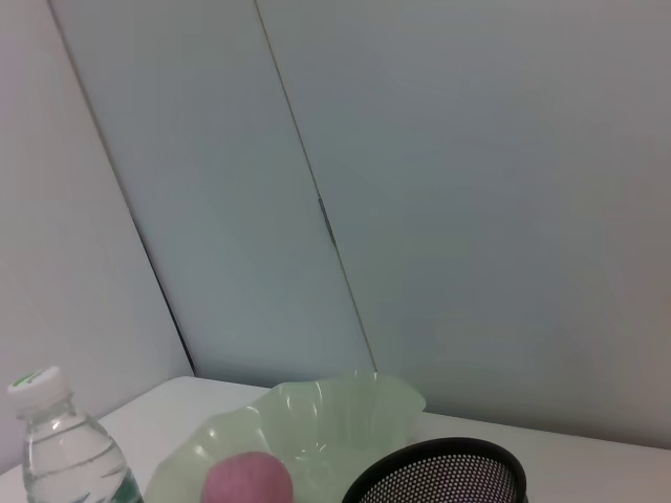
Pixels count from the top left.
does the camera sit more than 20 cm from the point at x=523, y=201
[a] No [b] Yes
[b]
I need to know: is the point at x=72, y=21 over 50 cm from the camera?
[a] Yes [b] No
[a]
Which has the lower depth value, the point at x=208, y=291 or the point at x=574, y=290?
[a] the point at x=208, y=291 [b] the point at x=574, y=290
[b]
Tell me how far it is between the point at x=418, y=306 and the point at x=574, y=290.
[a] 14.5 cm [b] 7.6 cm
[a]
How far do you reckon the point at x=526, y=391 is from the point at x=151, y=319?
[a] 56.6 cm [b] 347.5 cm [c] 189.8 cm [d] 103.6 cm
[a]
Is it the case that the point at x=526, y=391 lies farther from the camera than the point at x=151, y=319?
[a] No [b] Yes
[a]
